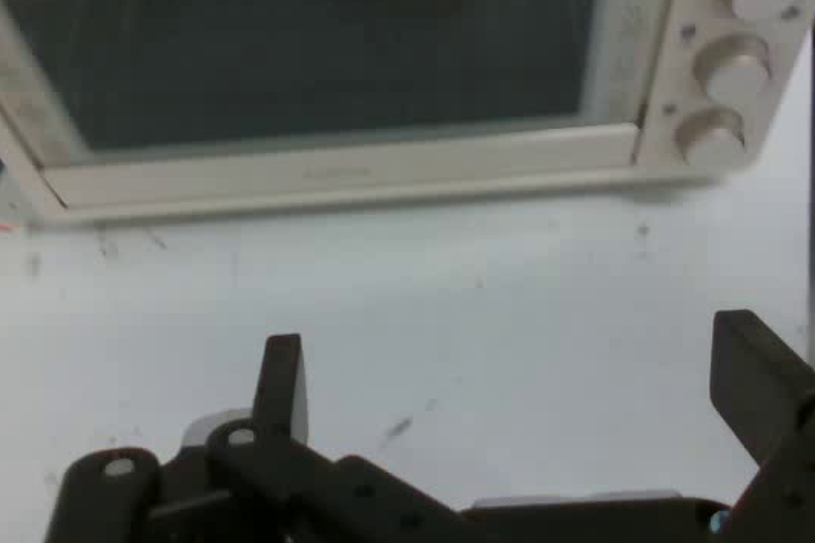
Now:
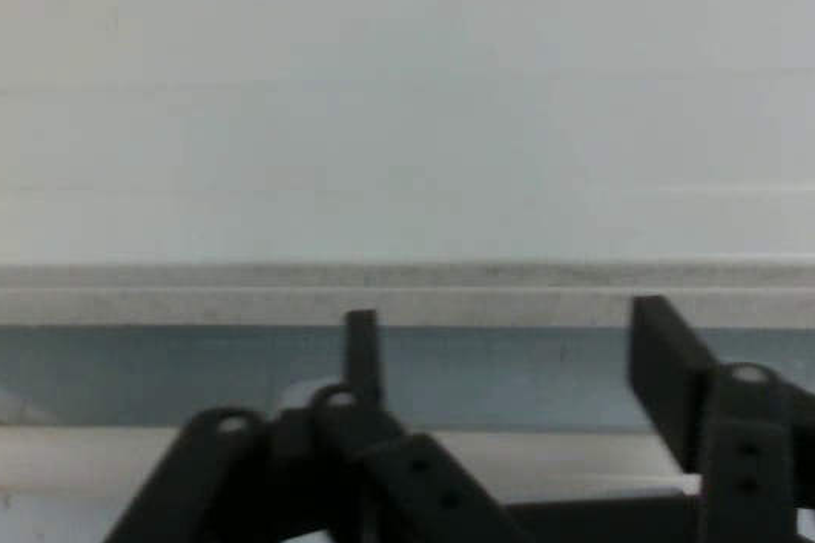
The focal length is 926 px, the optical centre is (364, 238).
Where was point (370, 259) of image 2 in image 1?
out of view
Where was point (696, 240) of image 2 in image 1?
out of view
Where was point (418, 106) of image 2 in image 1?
out of view
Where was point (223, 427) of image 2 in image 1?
on the gripper
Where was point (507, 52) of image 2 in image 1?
out of view
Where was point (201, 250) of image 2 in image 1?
out of view
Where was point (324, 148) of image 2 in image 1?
out of view
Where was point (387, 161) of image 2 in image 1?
out of view
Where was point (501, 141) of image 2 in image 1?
out of view
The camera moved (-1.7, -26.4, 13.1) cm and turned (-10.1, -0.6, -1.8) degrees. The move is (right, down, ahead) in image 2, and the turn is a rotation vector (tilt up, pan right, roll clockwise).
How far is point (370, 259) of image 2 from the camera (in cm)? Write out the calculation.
Same point in image 1: out of view, so can't triangulate
Depth by eye ≈ 24.6 cm
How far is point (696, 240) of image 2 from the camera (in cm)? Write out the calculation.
Same point in image 1: out of view, so can't triangulate
Depth by eye ≈ 23.9 cm
